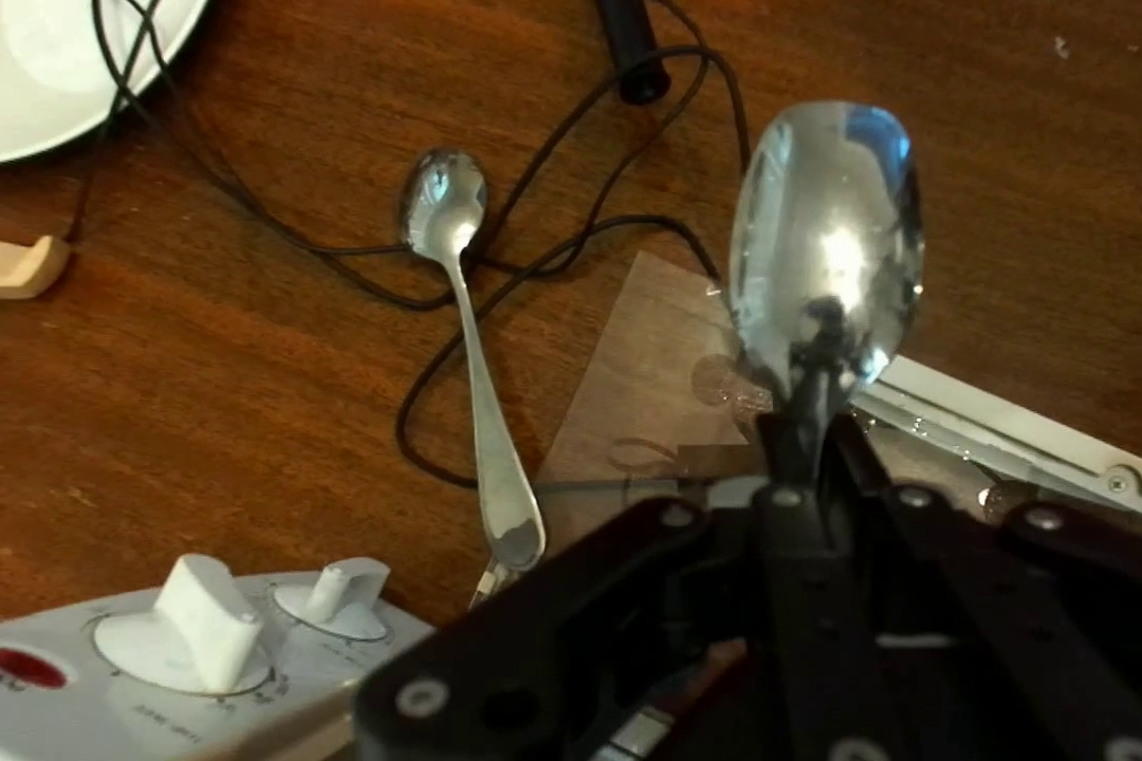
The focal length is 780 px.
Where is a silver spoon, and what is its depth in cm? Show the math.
Location: (445, 186)
Edge pixels: (434, 150), (504, 565)
Apparent span = √((504 − 434)² + (565 − 150)²) = 421 px
Physical span ≈ 18.9 cm
Depth = focal length × physical span ÷ apparent span = 780 × 18.9 ÷ 421 = 35.0 cm
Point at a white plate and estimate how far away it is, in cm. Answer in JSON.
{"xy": [45, 86], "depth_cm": 36.4}
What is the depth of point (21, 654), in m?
0.159
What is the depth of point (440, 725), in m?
0.081
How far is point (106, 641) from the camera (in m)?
0.176
